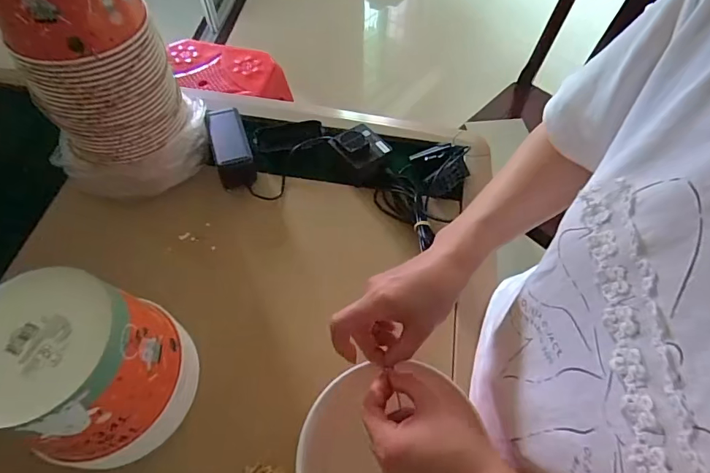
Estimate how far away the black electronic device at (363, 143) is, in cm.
68.8
